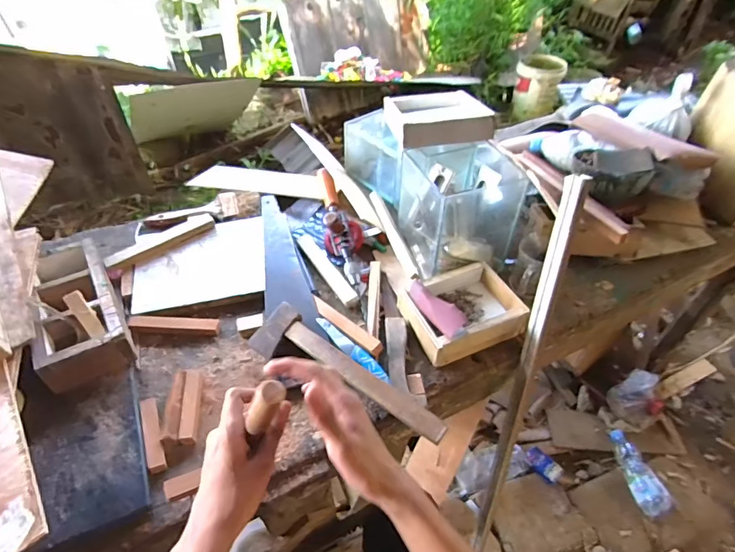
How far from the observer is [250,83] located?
2376 millimetres

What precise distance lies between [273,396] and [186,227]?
0.598 meters

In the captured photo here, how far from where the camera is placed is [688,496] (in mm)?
1269

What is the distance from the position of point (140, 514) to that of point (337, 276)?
44.3 cm

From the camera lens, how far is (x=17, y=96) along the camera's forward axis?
1.978 metres

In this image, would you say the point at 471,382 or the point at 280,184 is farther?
the point at 280,184

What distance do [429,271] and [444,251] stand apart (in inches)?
2.31

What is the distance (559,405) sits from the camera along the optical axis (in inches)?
57.50

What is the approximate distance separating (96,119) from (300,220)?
175.3 centimetres

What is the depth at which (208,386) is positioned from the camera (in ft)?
2.067

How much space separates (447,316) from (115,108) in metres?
2.058

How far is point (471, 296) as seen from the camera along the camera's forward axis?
750mm

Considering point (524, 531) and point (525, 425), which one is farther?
point (525, 425)

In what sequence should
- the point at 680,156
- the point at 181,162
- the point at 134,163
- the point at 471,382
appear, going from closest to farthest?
the point at 471,382 → the point at 680,156 → the point at 134,163 → the point at 181,162

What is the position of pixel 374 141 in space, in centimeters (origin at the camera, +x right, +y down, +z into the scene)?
(1.4, -28.4, 91.5)

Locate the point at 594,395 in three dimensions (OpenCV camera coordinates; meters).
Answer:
(0.765, 0.400, 1.451)

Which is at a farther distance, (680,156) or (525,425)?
(525,425)

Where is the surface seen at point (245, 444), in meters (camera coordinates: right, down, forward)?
(-0.115, 0.159, 0.407)

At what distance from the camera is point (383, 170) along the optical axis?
3.022 ft

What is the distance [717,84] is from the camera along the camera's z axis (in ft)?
2.915

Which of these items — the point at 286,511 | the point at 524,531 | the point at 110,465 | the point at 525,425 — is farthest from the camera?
the point at 525,425

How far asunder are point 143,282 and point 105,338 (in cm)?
17.1

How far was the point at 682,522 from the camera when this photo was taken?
3.969ft
